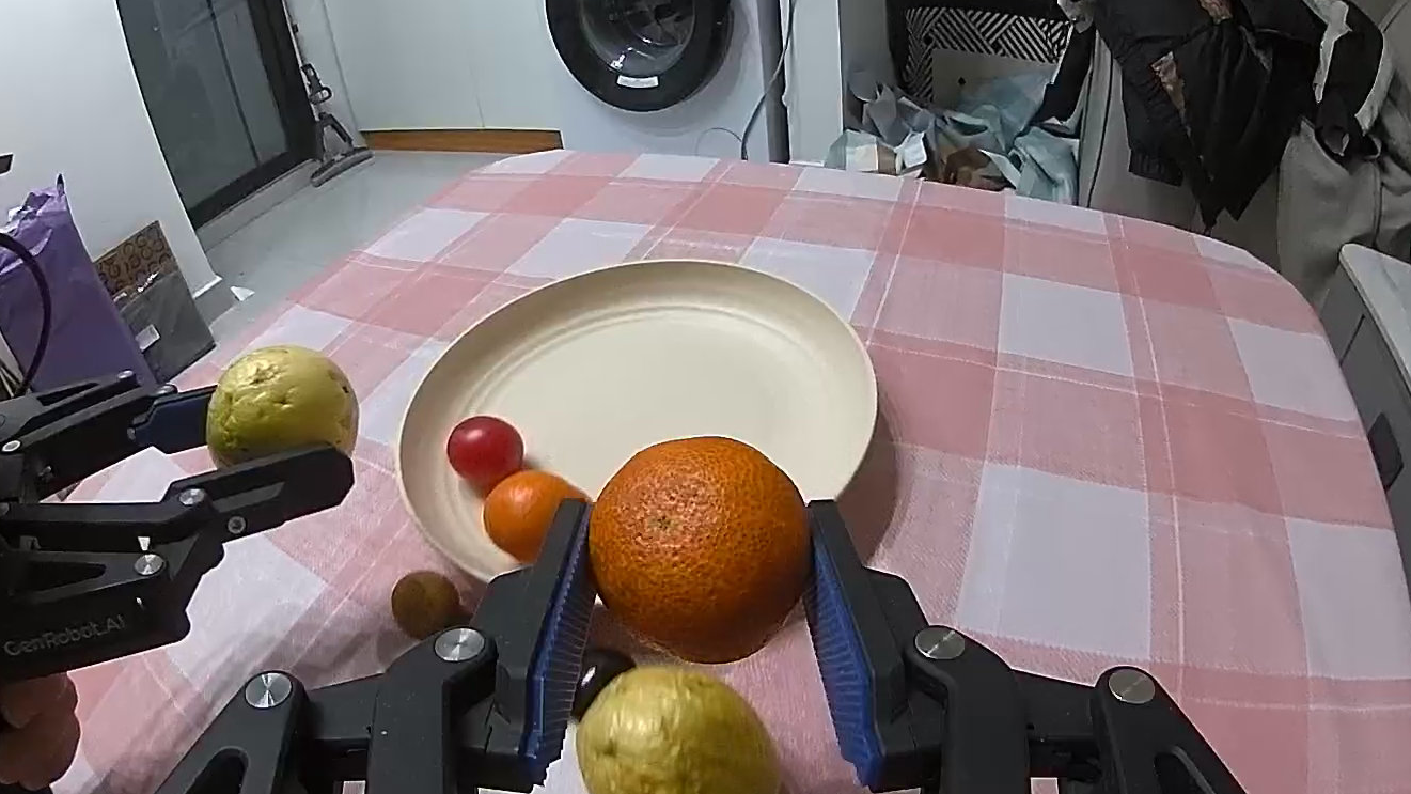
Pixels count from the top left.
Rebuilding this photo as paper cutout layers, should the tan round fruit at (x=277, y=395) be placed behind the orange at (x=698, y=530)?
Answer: Yes
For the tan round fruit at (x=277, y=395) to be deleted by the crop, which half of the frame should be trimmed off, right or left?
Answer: Left
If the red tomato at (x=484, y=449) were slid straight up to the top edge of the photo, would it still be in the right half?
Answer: No
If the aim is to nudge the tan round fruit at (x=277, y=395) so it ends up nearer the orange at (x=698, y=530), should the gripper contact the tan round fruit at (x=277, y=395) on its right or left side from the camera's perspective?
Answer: Left
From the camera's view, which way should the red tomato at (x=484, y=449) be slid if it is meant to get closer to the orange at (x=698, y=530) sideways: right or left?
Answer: Right
